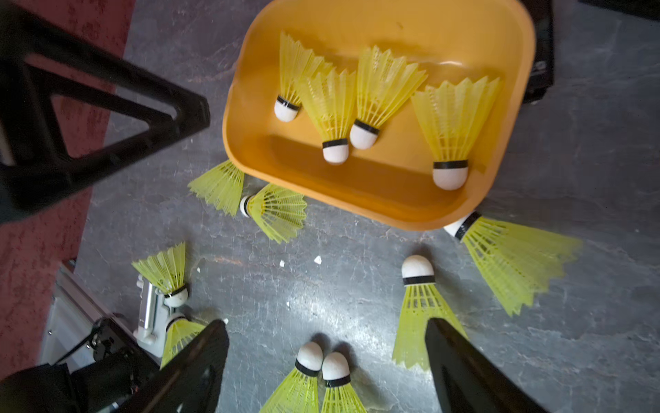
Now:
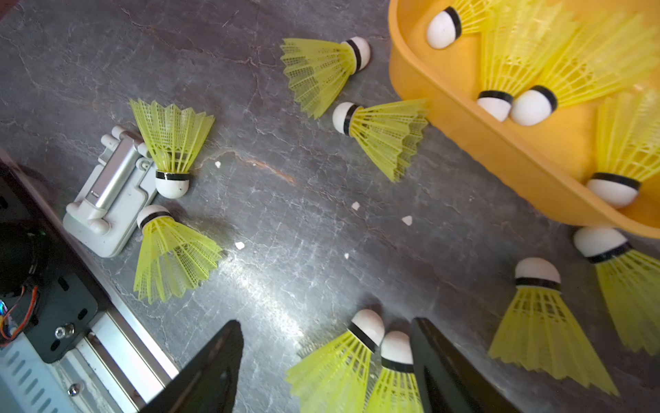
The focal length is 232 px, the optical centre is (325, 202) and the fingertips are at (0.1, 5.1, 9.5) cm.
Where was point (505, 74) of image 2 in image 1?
[328, 127]
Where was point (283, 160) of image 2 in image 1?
[231, 250]
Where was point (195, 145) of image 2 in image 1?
[181, 266]
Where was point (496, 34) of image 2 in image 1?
[308, 103]
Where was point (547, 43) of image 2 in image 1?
[337, 96]
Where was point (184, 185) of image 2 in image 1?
[182, 294]
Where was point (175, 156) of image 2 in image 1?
[175, 277]
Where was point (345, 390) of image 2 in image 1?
out of view
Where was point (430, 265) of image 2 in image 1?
[344, 290]
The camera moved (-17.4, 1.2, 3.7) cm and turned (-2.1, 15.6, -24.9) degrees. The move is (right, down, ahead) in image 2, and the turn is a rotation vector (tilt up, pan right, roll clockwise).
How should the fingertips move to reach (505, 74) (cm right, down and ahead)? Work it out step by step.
In image 1: (328, 127)
Lens distortion: small
With the camera's turn undone = (328, 127) rotated by (2.1, -15.6, 24.9) degrees = (300, 111)
Shift in x = 300 − 505 = -205 px
Pixels from centre = 300 − 325 = -25 px
Depth = (focal length × move right − pixels from centre × move ahead) ÷ shift = (232 × (-17.4) − (-25) × 3.7) ÷ (-205) = (-4036.8 − (-92.5)) ÷ (-205) = -3944.3 ÷ (-205) = 19.2 cm
Right of the camera ≈ 15.0 cm
Down from the camera ≈ -9.8 cm
Offset = (right, down, depth) − fingertips = (15.0, -9.8, 19.2) − (0.1, 5.1, 9.5) = (14.9, -14.9, 9.7) cm
Would the fingertips close on that exact spot? no
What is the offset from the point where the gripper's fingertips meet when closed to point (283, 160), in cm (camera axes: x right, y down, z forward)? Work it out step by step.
In image 1: (231, 250)
Lens distortion: small
With the camera's turn undone = (231, 250) rotated by (2.1, -15.6, 24.9) degrees = (136, 182)
Shift in x = 136 − 283 = -147 px
Pixels from centre = 136 − 325 = -189 px
Depth = (focal length × move right − pixels from centre × move ahead) ÷ shift = (232 × (-17.4) − (-189) × 3.7) ÷ (-147) = (-4036.8 − (-699.3)) ÷ (-147) = -3337.5 ÷ (-147) = 22.7 cm
Right of the camera ≈ -4.2 cm
Down from the camera ≈ -3.8 cm
Offset = (right, down, depth) − fingertips = (-4.2, -3.8, 22.7) − (0.1, 5.1, 9.5) = (-4.3, -8.9, 13.2) cm
Would the fingertips close on that exact spot? no
